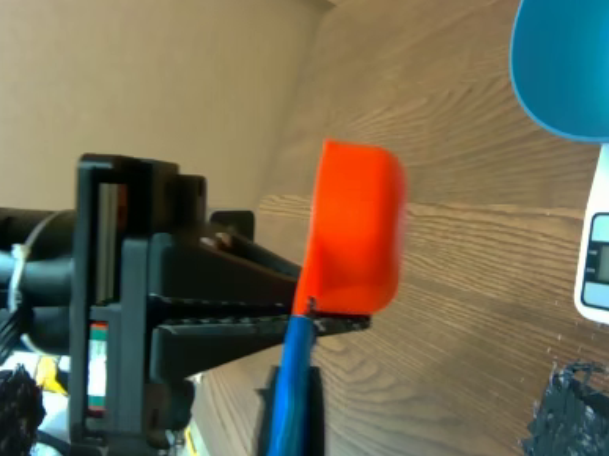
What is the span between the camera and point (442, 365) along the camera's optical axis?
1.344ft

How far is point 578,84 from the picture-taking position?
0.288m

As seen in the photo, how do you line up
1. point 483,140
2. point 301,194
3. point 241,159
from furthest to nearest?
point 241,159 > point 301,194 > point 483,140

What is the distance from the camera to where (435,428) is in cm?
39.8

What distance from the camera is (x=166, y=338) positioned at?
0.546ft

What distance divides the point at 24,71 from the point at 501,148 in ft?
2.556

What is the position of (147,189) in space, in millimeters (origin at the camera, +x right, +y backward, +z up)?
(-57, -183, 14)

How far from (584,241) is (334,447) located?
12.52 inches

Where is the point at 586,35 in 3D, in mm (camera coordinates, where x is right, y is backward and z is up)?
(163, -294, 112)

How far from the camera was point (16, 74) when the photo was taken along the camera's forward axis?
2.727ft

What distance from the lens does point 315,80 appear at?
35.59 inches

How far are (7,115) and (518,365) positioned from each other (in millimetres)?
849

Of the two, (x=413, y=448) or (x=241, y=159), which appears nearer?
(x=413, y=448)

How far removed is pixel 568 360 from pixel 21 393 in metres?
0.315

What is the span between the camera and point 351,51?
79.3 centimetres

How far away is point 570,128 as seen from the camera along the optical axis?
9.90 inches

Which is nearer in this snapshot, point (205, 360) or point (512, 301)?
point (205, 360)

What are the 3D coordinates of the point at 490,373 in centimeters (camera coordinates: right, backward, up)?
(13.1, -36.6, -10.3)

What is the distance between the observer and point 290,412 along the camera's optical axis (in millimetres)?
98

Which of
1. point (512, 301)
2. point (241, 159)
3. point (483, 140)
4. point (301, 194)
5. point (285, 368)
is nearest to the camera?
point (285, 368)

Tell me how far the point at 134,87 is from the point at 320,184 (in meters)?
0.821

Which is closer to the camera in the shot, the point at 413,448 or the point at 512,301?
the point at 512,301

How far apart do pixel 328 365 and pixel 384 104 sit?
322 millimetres
